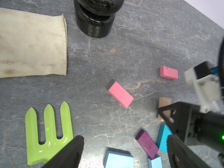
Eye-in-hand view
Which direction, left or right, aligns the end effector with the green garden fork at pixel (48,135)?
left

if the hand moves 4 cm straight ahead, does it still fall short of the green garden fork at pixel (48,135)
yes

